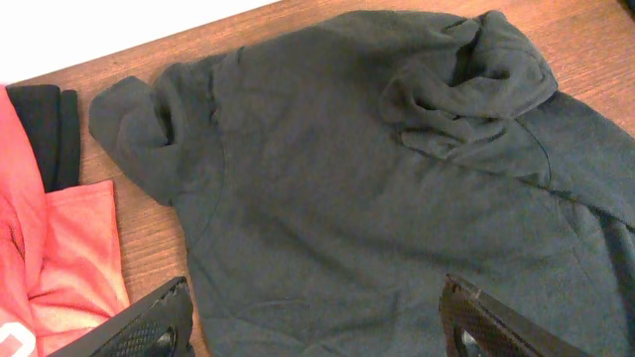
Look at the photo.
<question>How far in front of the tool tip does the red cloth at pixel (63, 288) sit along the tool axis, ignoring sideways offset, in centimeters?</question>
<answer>12.8 centimeters</answer>
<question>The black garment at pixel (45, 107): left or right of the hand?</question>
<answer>Left</answer>
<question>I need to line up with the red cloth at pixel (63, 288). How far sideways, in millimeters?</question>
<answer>Left 214 millimeters</answer>
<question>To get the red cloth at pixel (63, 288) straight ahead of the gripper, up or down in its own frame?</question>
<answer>Down</answer>
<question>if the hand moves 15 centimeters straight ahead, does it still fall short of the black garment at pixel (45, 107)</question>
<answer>Yes</answer>
